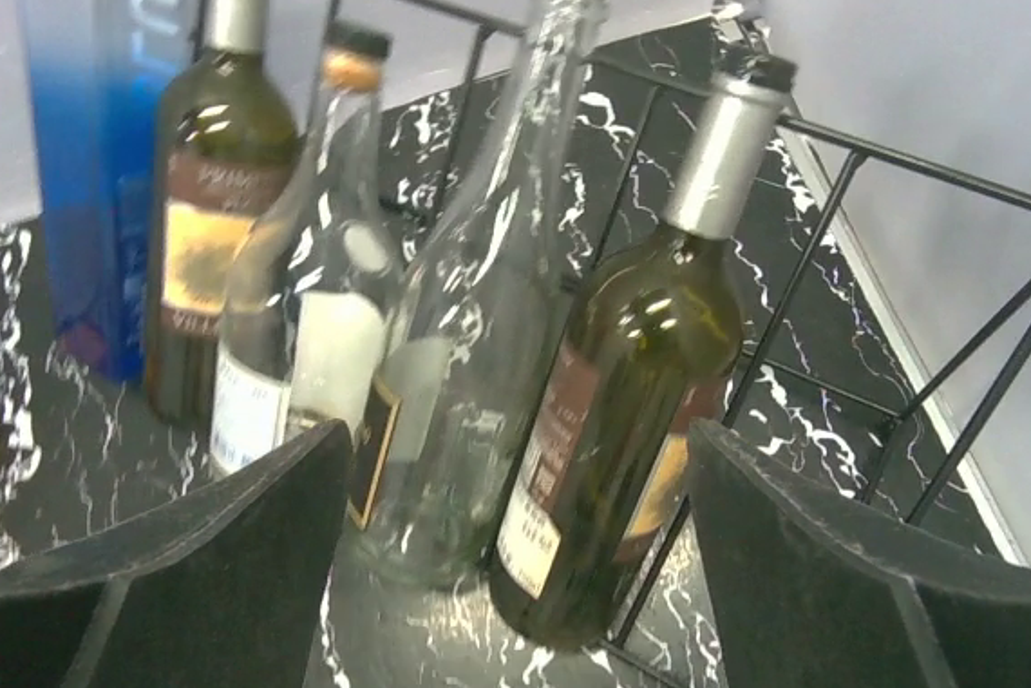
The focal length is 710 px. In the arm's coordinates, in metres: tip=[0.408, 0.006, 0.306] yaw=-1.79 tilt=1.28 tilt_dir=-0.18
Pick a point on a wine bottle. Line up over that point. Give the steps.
Wine bottle: at (653, 337)
Going straight down, the gripper lands at: (574, 556)
Offset right in the image: about 0.038 m
Offset up in the image: about 0.074 m
Image right, in the arm's axes = (cos(yaw), sin(yaw)) = (cos(-1.79), sin(-1.79)) = (-0.217, -0.976)
Image up, in the arm's axes = (-sin(yaw), cos(yaw)) = (0.976, -0.217)
Move = offset right * image right + offset up * image up = 0.038 * (-0.217, -0.976) + 0.074 * (0.976, -0.217) = (0.064, -0.053) m
Goal = tip + move = (0.408, 0.006) + (0.064, -0.053) = (0.472, -0.047) m
Distance to move = sqrt(0.064^2 + (-0.053)^2) = 0.083 m
Lined up to begin with (within 0.02 m)? 0.083 >= 0.02, so no
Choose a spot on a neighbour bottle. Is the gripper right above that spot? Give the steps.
Neighbour bottle: at (312, 290)
Going straight down, the gripper lands at: (574, 556)
Offset right in the image: about -0.120 m
Offset up in the image: about 0.118 m
Image right, in the arm's axes = (cos(yaw), sin(yaw)) = (cos(-1.79), sin(-1.79)) = (-0.217, -0.976)
Image up, in the arm's axes = (-sin(yaw), cos(yaw)) = (0.976, -0.217)
Move = offset right * image right + offset up * image up = -0.120 * (-0.217, -0.976) + 0.118 * (0.976, -0.217) = (0.141, 0.092) m
Goal = tip + move = (0.408, 0.006) + (0.141, 0.092) = (0.549, 0.098) m
Distance to move = sqrt(0.141^2 + 0.092^2) = 0.168 m
Lined up (within 0.02 m)? 0.168 >= 0.02, so no
